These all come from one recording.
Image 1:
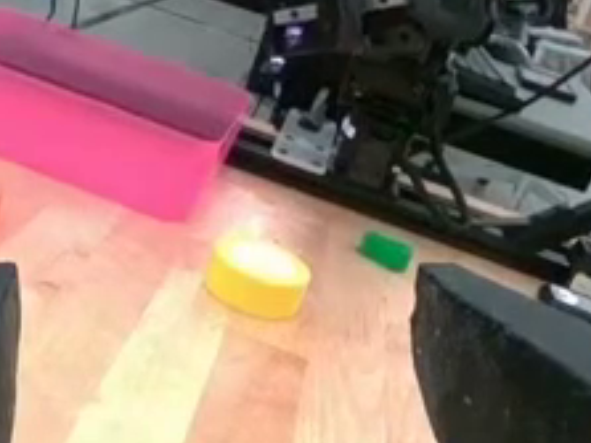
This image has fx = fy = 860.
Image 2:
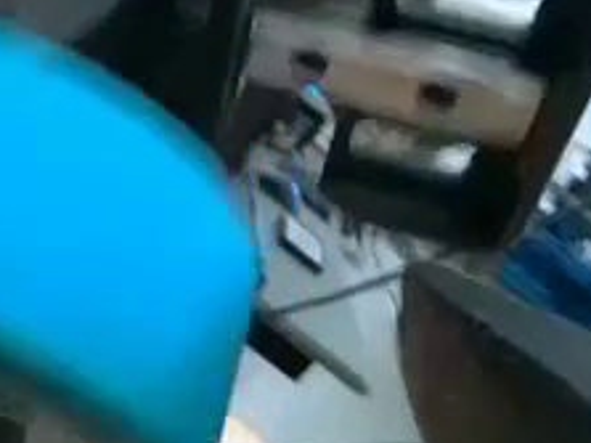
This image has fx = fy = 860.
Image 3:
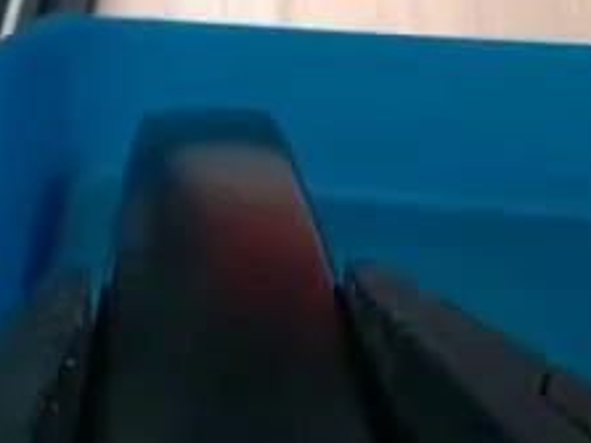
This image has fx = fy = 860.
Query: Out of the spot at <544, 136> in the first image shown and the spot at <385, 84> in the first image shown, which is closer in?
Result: spot at <385, 84> in the first image shown
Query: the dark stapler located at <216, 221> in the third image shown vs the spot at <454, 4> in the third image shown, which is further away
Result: spot at <454, 4> in the third image shown
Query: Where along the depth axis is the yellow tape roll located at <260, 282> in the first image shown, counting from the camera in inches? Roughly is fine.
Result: 20
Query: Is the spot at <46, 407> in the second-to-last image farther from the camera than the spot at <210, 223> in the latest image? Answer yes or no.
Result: no
